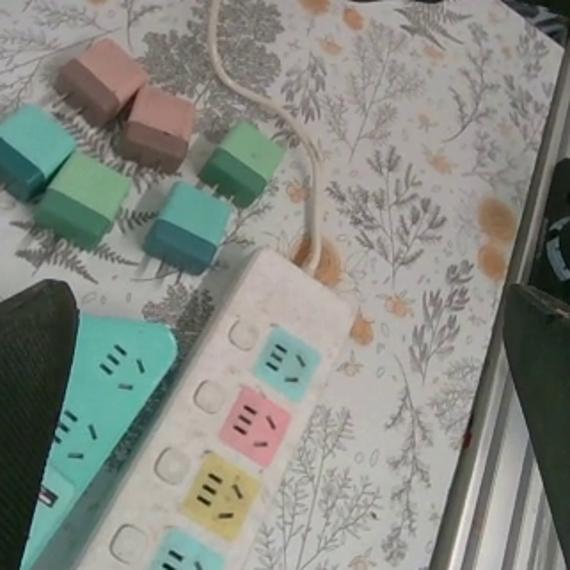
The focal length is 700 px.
Would a person facing the camera see the teal socket block at pixel (102, 395) to the right of the white power strip at pixel (237, 441)? Answer: Yes.
When the wrist drifts right in the image from above the teal socket block at pixel (102, 395), is it going toward or away from the aluminium rail at pixel (501, 457)? Answer: Toward.
Which way should a wrist camera swing, right or left, to re-center its view from the aluminium rail at pixel (501, 457) to the white power strip at pixel (237, 441)? Answer: Left.
